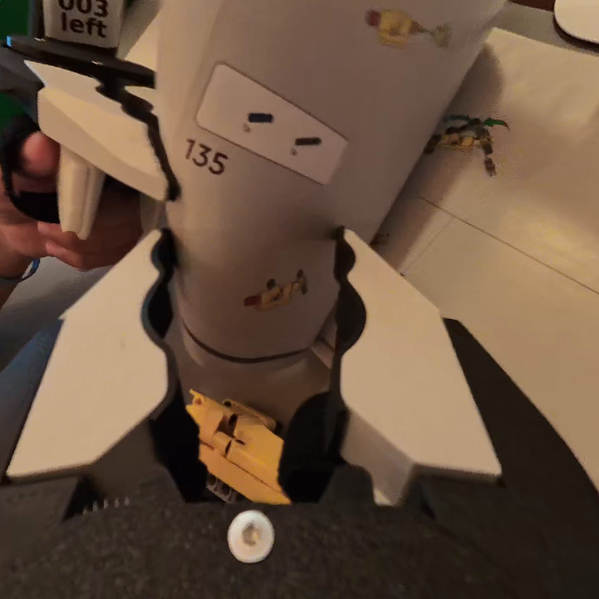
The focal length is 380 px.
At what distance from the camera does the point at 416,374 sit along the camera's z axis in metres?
0.081

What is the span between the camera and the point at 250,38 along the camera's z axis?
8.7cm

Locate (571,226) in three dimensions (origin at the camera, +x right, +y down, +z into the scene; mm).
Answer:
(114, -32, 176)

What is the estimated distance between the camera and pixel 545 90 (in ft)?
0.634

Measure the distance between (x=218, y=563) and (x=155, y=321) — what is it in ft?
0.201

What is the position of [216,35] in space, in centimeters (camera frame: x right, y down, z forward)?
(-2.0, -6.4, 8.7)

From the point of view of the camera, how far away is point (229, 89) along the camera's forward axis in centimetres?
9.4

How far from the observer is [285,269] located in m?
0.136

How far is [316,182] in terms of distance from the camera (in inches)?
4.67

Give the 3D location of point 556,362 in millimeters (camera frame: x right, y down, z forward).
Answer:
(99, 24, 166)

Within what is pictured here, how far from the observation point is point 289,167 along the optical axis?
0.111 metres

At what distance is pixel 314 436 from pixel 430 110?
146 mm

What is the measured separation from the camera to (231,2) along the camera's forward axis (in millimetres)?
82

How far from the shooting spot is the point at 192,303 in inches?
5.40

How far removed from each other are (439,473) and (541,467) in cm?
1.6
